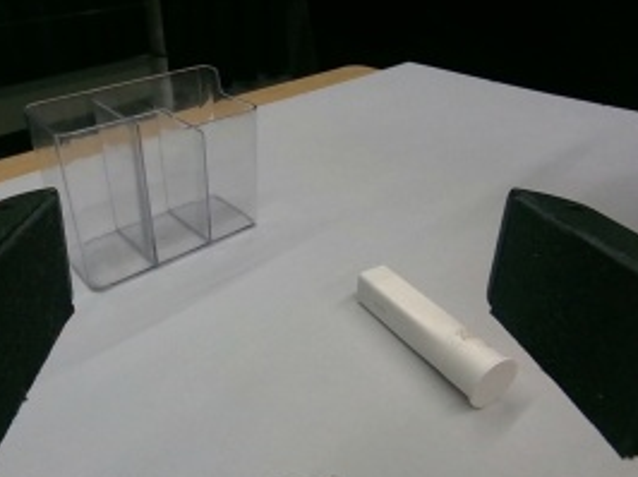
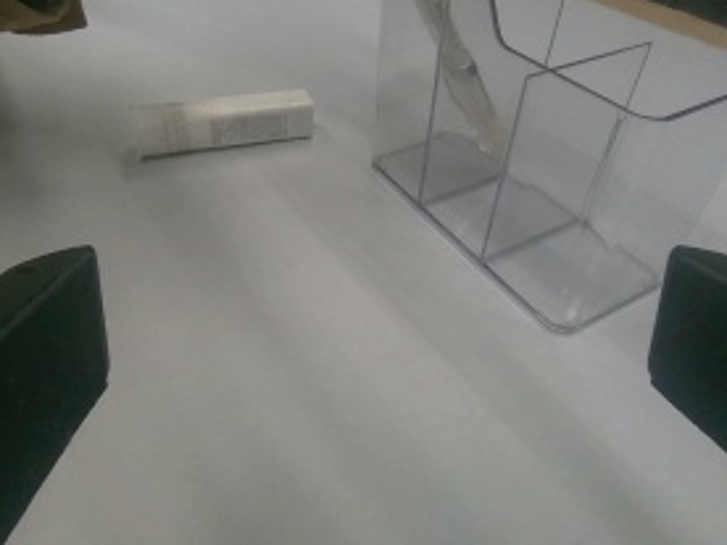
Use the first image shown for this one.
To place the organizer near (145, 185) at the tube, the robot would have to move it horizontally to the right in the image.
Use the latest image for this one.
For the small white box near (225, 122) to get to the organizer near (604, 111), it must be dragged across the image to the right.
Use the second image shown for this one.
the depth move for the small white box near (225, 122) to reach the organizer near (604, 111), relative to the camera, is closer
